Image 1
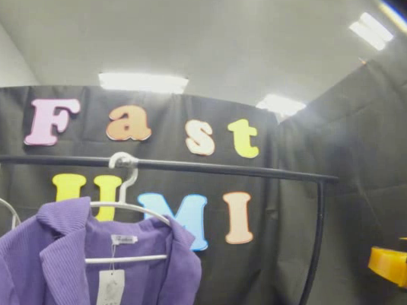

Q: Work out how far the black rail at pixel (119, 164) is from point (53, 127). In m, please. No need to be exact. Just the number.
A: 1.0
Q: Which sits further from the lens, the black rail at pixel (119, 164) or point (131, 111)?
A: point (131, 111)
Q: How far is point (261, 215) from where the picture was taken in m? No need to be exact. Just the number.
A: 1.3
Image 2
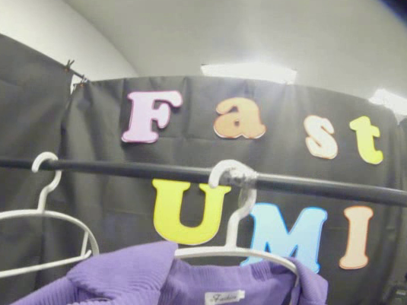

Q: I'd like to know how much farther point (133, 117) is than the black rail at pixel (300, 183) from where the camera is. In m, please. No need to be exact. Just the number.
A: 1.0
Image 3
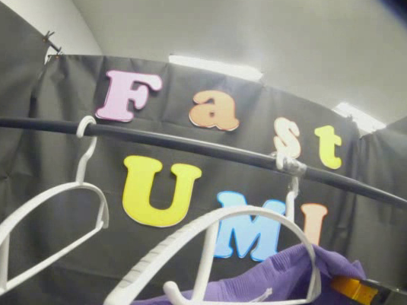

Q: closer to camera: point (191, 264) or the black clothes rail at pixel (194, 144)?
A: black clothes rail at pixel (194, 144)
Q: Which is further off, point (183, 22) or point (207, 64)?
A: point (207, 64)
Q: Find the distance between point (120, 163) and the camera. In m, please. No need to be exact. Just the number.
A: 1.0
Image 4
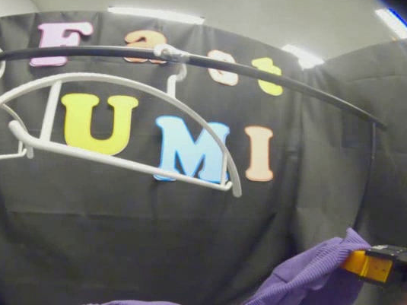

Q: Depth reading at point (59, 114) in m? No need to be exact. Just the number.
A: 0.9
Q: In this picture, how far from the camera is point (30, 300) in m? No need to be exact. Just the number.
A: 0.7
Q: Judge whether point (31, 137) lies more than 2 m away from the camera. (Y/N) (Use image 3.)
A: N
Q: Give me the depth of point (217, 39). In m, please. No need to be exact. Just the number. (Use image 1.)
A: 2.8
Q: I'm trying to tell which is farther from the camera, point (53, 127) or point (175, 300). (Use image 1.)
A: point (53, 127)
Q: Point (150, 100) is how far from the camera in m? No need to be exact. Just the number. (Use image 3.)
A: 1.2
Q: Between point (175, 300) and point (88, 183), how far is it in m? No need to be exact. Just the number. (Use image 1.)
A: 0.9
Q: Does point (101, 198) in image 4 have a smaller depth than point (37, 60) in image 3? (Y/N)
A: Y
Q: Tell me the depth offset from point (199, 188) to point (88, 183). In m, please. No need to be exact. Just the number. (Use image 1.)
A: -0.2
